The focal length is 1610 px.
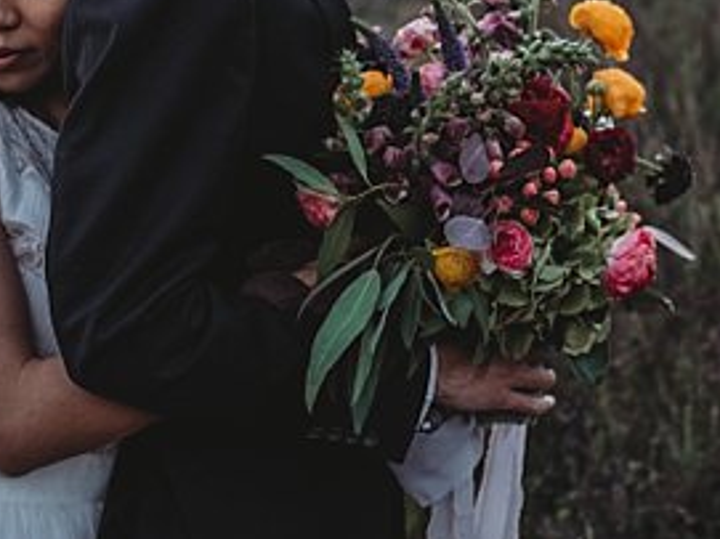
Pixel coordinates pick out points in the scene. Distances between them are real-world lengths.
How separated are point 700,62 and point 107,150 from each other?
4.28 metres

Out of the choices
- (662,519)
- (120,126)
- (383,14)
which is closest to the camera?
(120,126)

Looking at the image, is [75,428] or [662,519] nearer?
[75,428]

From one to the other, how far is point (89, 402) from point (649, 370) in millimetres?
2156

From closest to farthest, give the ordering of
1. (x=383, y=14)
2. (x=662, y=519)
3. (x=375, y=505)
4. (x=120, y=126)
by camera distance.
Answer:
1. (x=120, y=126)
2. (x=375, y=505)
3. (x=662, y=519)
4. (x=383, y=14)

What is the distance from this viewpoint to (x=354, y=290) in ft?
5.32

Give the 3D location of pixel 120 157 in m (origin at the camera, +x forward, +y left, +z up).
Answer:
(1.56, 0.23, 0.11)

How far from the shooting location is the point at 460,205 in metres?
1.63

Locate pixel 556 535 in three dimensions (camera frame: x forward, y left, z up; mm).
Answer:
(3235, -393, -531)

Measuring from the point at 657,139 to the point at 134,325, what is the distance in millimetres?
3578

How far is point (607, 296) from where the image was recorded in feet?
5.49

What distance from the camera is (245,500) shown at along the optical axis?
1749 millimetres

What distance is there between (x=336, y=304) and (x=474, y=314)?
15 centimetres

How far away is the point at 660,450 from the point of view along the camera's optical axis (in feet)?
11.3

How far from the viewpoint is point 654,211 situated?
4356 millimetres

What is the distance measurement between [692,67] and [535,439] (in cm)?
219

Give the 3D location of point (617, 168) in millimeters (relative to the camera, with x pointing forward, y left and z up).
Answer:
(1701, -271, 106)

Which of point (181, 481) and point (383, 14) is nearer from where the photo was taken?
point (181, 481)

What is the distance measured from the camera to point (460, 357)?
1.73 m

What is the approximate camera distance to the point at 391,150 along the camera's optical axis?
162 centimetres

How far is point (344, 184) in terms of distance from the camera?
5.48 ft

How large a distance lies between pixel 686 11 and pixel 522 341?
15.6 feet

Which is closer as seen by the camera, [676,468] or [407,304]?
[407,304]
